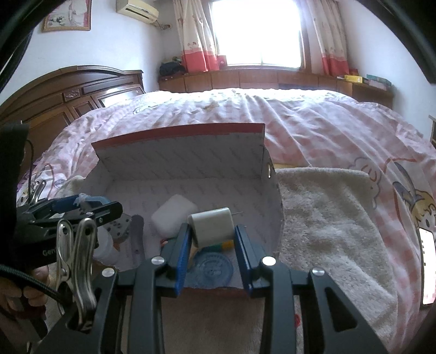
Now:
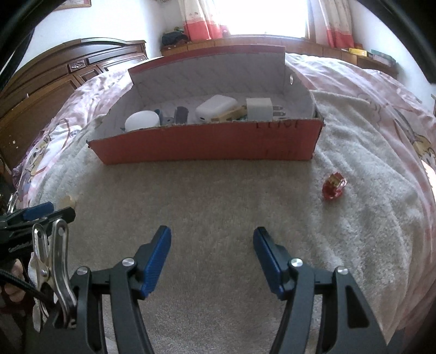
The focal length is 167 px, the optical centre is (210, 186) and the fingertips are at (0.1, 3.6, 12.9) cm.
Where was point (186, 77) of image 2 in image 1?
[150, 159]
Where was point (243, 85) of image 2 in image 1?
[213, 169]
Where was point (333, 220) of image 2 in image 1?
out of view
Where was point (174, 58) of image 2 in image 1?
[134, 137]
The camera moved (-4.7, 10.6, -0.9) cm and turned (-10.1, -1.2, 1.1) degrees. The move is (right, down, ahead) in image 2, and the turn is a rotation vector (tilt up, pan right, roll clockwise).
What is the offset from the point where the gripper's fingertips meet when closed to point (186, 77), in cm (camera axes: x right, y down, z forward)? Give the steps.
Same point in image 1: (150, 159)
Lens distortion: too large to triangulate
Depth ≈ 24.2 cm
Right of the camera ≈ -4.2 cm
Down from the camera ≈ -18.7 cm
From the fingertips = (right, down, depth) − fingertips = (-4.2, -18.7, 24.2) − (0.1, 3.6, 12.9) = (-4.3, -22.3, 11.3) cm
Between the fingers? no
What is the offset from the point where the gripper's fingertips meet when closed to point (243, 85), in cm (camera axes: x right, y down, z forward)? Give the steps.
Same point in image 1: (213, 169)
Lens distortion: too large to triangulate
Depth ≈ 24.1 cm
Right of the camera ≈ 5.5 cm
Down from the camera ≈ -17.1 cm
From the fingertips = (right, down, depth) − fingertips = (5.5, -17.1, 24.1) − (0.1, 3.6, 12.9) = (5.4, -20.7, 11.2) cm
Between the fingers? no
